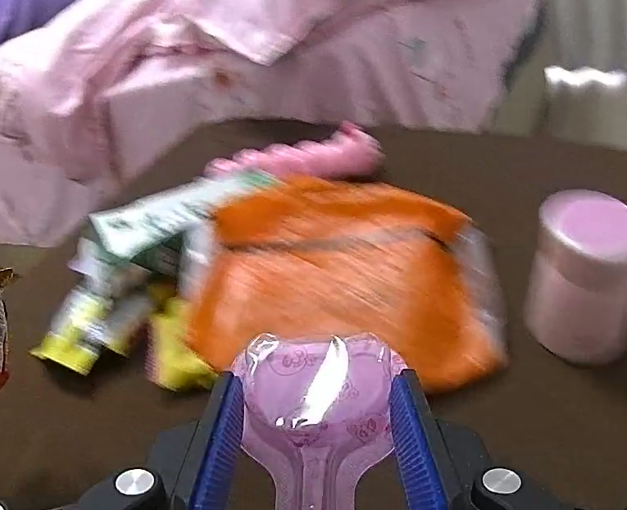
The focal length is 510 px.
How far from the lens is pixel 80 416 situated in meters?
0.245

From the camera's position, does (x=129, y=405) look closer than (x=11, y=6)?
Yes

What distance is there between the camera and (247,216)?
10.42 inches

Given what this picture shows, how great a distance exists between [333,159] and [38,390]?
0.267m

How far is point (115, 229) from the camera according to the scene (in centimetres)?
30.0

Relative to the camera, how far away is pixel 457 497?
7.5 centimetres

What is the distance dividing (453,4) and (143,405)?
701 mm

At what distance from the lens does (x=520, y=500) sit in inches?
2.74

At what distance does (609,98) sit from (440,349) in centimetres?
187.1

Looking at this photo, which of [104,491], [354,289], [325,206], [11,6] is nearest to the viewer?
[104,491]

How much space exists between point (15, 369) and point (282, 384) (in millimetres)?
238

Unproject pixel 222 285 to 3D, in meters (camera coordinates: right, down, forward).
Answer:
(-0.044, 0.015, 0.243)

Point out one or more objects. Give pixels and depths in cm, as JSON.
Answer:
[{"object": "pink plastic wrapper", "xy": [315, 422], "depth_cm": 12.8}]

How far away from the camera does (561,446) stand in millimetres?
188

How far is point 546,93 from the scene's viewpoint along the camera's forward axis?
1.646 m

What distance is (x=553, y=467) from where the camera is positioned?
0.594 ft

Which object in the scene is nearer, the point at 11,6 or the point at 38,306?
the point at 38,306

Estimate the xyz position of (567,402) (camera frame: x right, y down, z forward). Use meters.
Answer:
(0.117, 0.067, 0.205)
